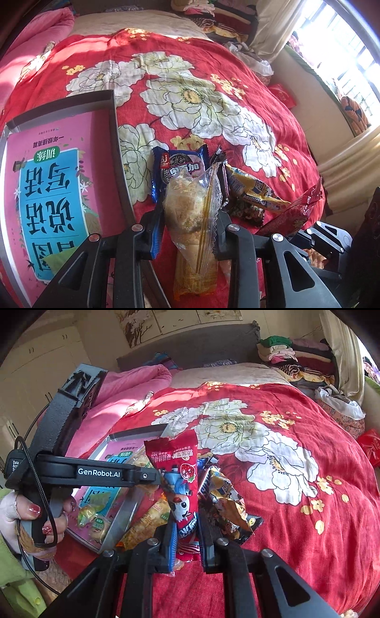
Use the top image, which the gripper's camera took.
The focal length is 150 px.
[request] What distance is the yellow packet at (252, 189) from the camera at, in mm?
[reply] Roughly 160 mm.
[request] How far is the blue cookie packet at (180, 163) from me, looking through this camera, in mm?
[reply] Roughly 167 mm.
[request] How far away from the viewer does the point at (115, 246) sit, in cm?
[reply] Roughly 6 cm.
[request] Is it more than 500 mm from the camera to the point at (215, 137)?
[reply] No.
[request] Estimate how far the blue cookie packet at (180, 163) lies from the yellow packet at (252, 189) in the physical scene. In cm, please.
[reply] Roughly 9 cm.
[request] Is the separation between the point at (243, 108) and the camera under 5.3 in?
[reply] No.
